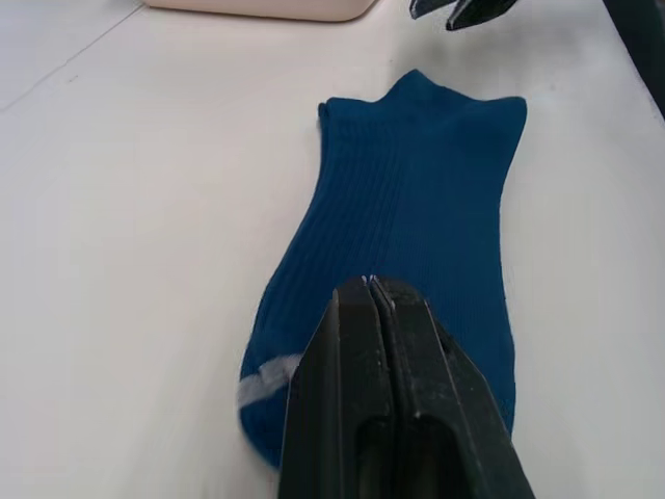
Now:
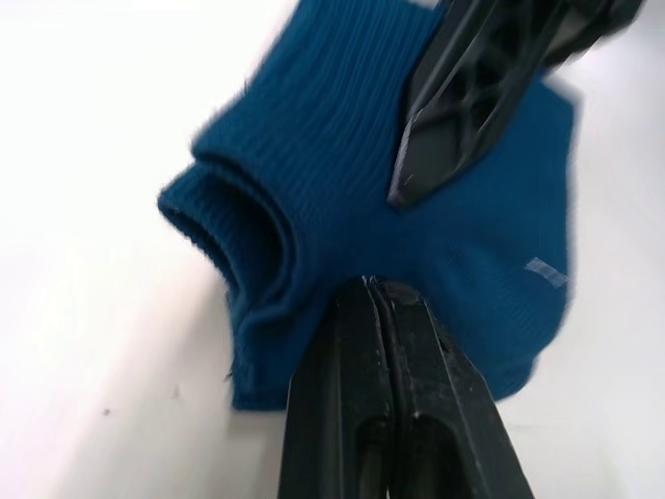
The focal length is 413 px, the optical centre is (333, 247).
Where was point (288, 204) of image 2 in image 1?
moved
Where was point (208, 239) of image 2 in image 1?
moved
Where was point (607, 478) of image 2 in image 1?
out of view
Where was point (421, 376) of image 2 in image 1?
on the gripper
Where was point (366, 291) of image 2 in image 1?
on the gripper
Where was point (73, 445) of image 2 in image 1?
out of view
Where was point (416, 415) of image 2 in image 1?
on the gripper
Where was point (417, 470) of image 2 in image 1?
on the gripper
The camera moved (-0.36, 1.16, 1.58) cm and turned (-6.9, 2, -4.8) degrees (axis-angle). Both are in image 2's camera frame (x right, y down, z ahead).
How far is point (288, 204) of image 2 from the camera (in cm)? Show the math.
In image 1: it moved, so can't triangulate
Estimated depth: about 6.9 cm
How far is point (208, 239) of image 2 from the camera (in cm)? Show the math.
In image 1: it moved, so can't triangulate
Estimated depth: about 6.7 cm
